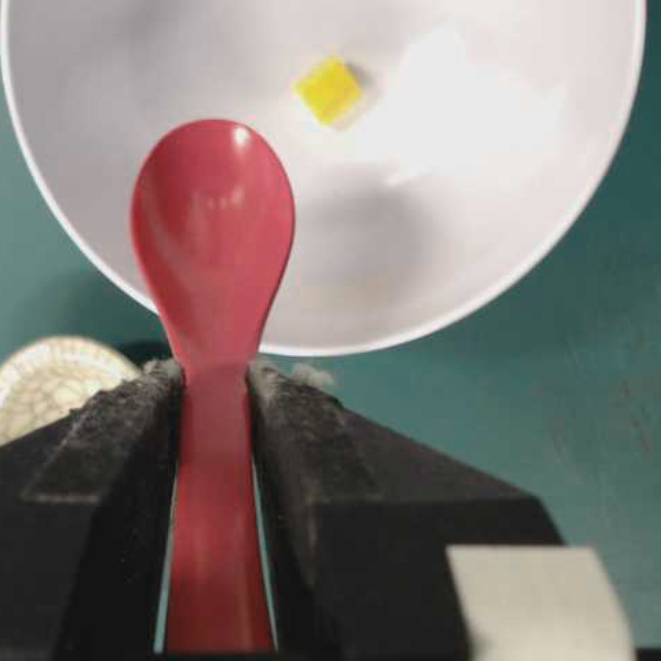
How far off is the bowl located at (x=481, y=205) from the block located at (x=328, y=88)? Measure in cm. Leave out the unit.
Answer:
5.8
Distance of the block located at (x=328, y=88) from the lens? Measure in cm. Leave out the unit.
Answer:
26.8
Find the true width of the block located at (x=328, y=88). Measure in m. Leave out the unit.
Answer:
0.016
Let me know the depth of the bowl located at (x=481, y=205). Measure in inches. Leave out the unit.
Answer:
10.0
